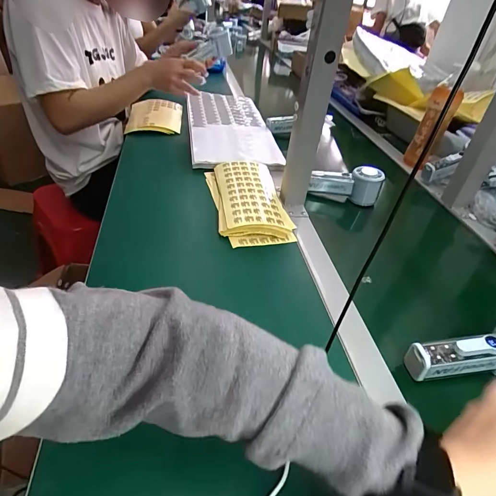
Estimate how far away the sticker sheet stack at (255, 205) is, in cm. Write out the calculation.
Edge pixels: (240, 161), (261, 246)
Physical span ≈ 15.4 cm
Span in pixels = sqrt((261 - 240)^2 + (246 - 161)^2) = 88 px
Focal length ≈ 350 px
Distance = focal length * physical span / span in pixels = 350 * 15.4 / 88 = 61.2 cm
